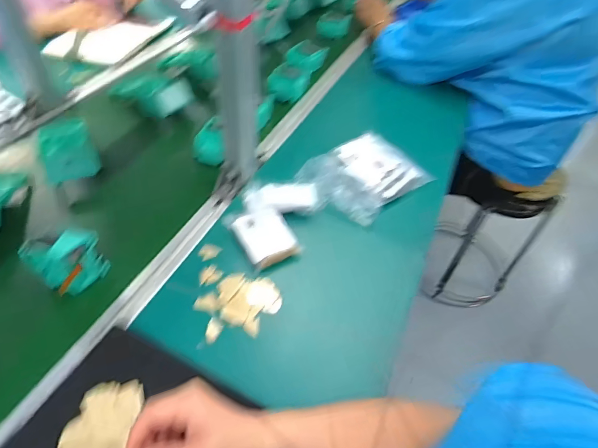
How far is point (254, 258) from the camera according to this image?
540 millimetres

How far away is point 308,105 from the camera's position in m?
0.83

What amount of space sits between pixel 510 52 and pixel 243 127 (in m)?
0.63

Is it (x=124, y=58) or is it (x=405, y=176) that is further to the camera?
(x=124, y=58)

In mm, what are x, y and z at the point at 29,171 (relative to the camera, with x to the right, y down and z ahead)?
(-435, -84, 609)

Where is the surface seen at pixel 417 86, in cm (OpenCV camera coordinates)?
(29.0, -33.8, 97.4)

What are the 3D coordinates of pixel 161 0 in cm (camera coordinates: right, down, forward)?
(-39.0, -63.6, 107.6)

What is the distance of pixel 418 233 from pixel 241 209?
0.27 meters

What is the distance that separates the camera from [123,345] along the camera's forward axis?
1.472ft

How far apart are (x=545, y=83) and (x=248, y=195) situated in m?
0.68

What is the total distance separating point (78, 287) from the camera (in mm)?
496

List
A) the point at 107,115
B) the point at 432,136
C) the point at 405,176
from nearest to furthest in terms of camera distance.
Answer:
the point at 405,176, the point at 107,115, the point at 432,136

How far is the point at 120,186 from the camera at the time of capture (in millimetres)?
642

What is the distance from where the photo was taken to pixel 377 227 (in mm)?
614

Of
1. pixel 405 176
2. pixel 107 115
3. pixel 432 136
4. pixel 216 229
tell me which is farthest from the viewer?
pixel 432 136

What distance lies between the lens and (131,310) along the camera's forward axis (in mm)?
481

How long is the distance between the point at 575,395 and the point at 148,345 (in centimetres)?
40.8

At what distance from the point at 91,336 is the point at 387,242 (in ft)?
1.38

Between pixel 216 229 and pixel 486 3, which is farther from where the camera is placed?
pixel 486 3

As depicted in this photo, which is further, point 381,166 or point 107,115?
point 107,115

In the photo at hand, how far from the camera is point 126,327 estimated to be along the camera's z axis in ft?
1.53

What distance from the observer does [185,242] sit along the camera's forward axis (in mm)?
561

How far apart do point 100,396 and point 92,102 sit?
2.056ft
